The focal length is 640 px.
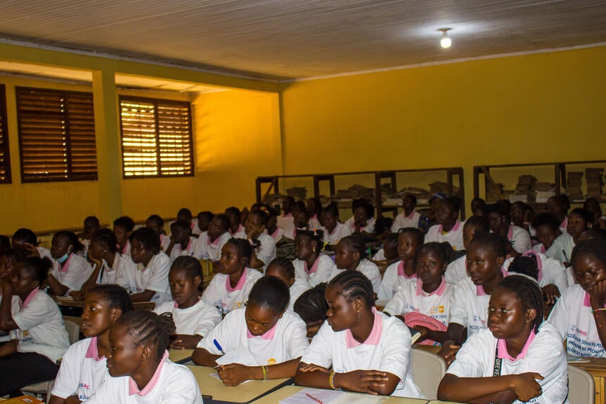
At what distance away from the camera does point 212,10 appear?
19.7 feet

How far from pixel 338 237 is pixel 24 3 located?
4.60m

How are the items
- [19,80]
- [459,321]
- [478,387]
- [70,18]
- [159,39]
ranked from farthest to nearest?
[19,80] > [159,39] > [70,18] > [459,321] > [478,387]

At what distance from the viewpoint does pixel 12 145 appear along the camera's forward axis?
29.8 feet

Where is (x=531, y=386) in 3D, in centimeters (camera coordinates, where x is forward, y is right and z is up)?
(237, 85, -69)

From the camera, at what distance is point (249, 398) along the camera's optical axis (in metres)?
2.67

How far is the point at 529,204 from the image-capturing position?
8708mm

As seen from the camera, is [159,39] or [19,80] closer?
[159,39]

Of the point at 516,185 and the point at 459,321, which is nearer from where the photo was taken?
the point at 459,321

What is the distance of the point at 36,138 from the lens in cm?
943

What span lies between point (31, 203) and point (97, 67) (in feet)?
8.38

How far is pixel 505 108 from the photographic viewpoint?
9.45 meters

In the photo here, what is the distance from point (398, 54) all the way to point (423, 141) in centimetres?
165

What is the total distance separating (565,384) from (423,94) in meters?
7.86

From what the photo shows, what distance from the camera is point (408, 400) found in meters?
2.50

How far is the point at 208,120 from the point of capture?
1207 cm

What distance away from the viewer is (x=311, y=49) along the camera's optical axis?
8258mm

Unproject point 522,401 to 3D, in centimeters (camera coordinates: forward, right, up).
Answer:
(250, 87, -79)

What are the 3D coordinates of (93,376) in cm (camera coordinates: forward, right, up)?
(291, -96, -80)

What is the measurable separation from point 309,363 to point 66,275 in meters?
3.97

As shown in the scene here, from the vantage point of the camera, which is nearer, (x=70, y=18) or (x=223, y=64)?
(x=70, y=18)

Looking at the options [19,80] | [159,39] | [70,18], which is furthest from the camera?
[19,80]

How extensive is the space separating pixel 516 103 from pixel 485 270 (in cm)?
628
